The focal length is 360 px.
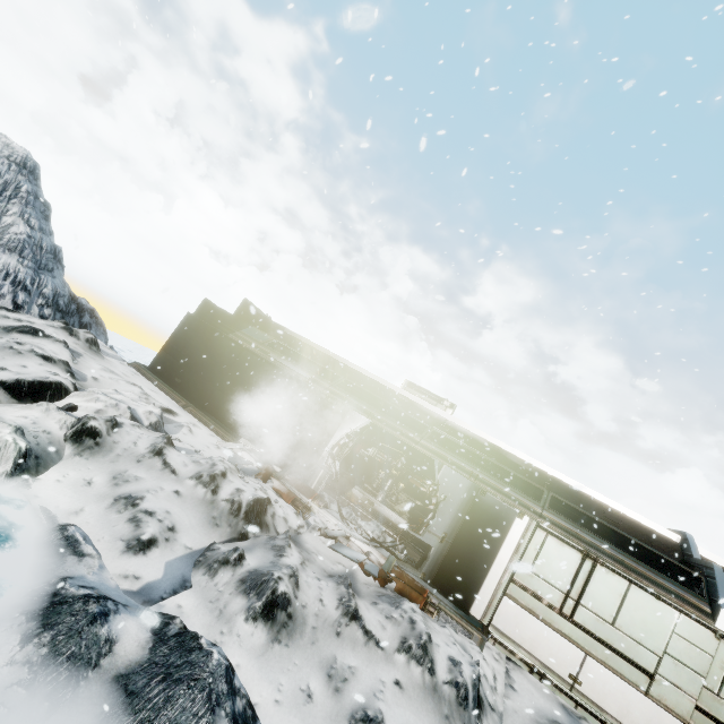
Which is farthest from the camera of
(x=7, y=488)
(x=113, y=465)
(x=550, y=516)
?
(x=550, y=516)

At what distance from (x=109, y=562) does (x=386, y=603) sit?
460cm

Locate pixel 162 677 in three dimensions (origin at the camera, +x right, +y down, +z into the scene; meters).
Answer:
(-2.10, 3.31, 3.81)

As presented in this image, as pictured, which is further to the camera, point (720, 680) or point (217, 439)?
point (217, 439)

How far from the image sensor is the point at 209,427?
11773 mm

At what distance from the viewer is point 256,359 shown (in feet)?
43.0

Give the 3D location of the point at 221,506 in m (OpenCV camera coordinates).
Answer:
(-2.77, 2.83, 7.11)

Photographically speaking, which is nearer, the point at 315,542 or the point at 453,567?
the point at 315,542

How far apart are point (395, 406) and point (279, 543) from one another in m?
6.18

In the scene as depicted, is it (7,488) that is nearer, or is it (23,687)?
(23,687)

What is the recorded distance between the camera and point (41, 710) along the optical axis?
329cm

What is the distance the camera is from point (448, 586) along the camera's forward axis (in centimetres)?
902

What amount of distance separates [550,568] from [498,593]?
1.36 meters

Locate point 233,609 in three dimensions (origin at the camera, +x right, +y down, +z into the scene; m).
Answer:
(-1.90, 3.65, 5.35)

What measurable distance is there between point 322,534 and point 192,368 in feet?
28.2

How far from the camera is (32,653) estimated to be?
139 inches

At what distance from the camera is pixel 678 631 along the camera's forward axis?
742cm

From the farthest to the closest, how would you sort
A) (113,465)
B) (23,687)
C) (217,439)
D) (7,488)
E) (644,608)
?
(217,439)
(644,608)
(113,465)
(7,488)
(23,687)

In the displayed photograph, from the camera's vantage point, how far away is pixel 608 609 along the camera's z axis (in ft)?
25.8

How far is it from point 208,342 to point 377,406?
25.8 ft

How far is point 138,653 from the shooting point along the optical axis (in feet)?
13.2

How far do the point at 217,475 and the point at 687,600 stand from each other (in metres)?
10.5

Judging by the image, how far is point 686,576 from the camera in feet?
30.2
